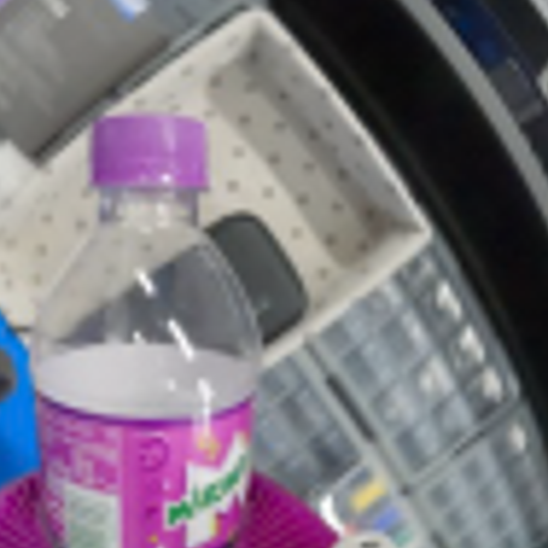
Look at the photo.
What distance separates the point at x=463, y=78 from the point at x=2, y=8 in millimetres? Going straight from the point at x=463, y=78 to the point at x=2, y=8 covers 405 mm.
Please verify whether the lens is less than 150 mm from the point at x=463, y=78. No
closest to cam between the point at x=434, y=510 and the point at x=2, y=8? Of the point at x=2, y=8 and the point at x=434, y=510, the one nearer the lens is the point at x=2, y=8.
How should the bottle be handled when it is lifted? Keep it upright and grip it gently.
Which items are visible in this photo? A labelled plastic bottle, a pale spotted bin holding a dark rounded object, several clear compartmented containers, and parts of blue and magenta items are visible.
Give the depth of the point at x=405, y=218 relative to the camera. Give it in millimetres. The point at x=405, y=218 sits 443 mm from the camera.
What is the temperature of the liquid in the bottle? The temperature of the liquid cannot be determined from the photo.
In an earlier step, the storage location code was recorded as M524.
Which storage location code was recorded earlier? M524
